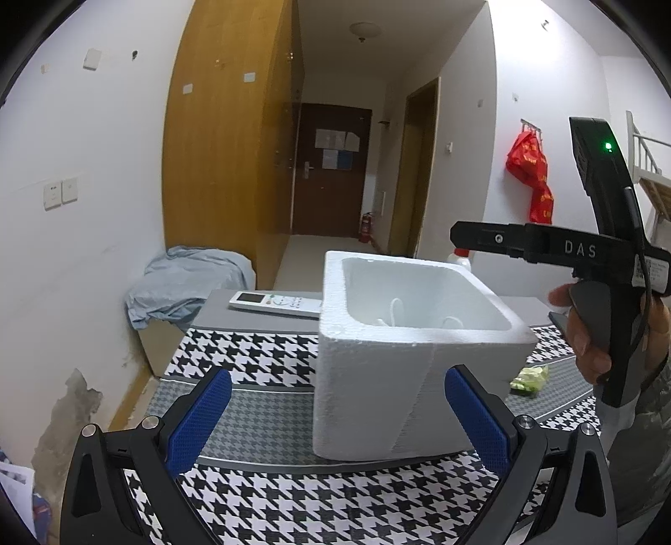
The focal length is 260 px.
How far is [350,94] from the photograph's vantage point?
2.988m

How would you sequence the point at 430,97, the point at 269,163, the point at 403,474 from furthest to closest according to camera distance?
the point at 430,97 → the point at 269,163 → the point at 403,474

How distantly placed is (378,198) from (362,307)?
3461 millimetres

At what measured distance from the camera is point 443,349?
6.11 inches

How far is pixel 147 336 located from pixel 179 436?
4.062ft

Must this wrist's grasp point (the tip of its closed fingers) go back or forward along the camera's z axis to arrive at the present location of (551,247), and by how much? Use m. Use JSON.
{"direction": "back", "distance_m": 0.032}

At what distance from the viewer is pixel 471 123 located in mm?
1263

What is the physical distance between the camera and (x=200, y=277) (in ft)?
3.567

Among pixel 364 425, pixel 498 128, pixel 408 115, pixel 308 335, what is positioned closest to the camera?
pixel 364 425

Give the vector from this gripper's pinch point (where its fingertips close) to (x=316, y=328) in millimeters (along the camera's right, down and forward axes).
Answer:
(-36, 27, 311)

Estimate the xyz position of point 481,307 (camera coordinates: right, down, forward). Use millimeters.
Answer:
(147, 16, 234)

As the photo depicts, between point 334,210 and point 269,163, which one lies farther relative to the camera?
point 334,210

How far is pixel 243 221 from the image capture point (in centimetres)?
130.0

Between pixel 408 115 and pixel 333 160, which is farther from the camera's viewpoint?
pixel 333 160

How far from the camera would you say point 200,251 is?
1.280 meters

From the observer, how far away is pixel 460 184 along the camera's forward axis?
4.940 ft

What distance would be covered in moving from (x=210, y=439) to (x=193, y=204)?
1356 mm

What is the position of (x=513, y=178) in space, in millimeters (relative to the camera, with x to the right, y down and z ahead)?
(1064, -683, 1181)

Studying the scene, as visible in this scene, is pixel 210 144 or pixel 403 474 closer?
pixel 403 474

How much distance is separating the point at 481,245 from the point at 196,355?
0.380 metres

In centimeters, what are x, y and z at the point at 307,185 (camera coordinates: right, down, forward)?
(-44.5, -158.3, 358.0)

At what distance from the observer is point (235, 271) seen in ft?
4.037

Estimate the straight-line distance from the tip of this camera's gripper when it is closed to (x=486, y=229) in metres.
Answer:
0.117

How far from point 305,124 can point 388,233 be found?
2053 mm

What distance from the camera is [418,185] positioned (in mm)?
2455

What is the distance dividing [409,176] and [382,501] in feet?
9.571

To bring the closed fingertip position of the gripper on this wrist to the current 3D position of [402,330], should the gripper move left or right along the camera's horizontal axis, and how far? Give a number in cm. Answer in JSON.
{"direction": "right", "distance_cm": 4.3}
